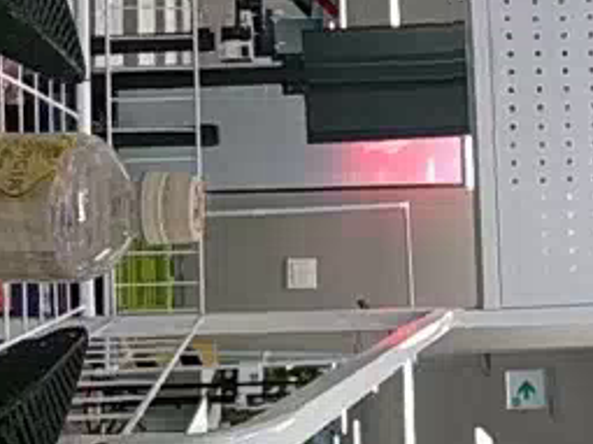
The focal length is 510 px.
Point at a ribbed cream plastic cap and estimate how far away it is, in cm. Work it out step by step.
Position in the image: (173, 191)
Edge pixels: (172, 173), (172, 242)
Apparent span = 242 - 173 = 69 px
Real span ≈ 2.9 cm
Depth = focal length * real span / apparent span = 510 * 2.9 / 69 = 21.4 cm
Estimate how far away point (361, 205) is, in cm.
202.5
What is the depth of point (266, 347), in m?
2.001
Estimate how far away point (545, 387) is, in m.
2.762
